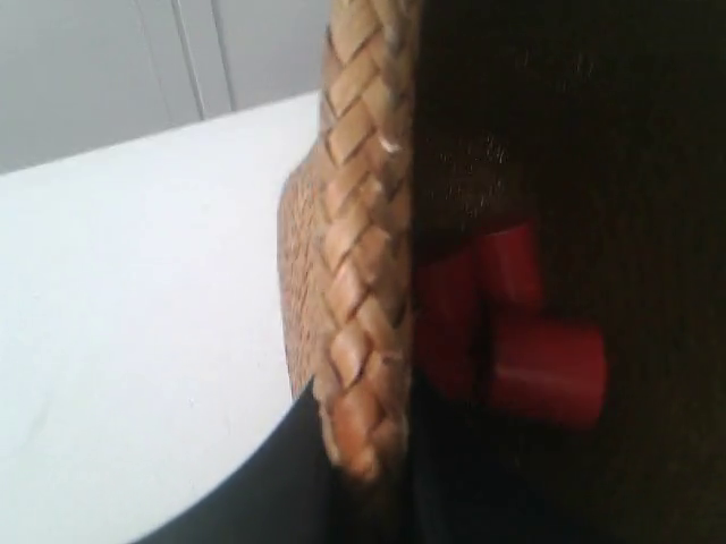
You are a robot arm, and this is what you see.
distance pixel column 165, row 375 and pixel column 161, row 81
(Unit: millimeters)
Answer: Best guess: 344mm.
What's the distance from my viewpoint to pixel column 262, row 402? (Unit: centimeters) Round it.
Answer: Looks like 42cm.
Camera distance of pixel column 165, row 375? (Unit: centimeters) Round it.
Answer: Somewhere near 44cm.
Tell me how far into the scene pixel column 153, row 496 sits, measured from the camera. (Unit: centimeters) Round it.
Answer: I'd say 38cm.
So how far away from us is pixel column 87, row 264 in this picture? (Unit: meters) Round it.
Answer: Somewhere near 0.52m.
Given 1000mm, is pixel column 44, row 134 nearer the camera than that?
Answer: Yep.
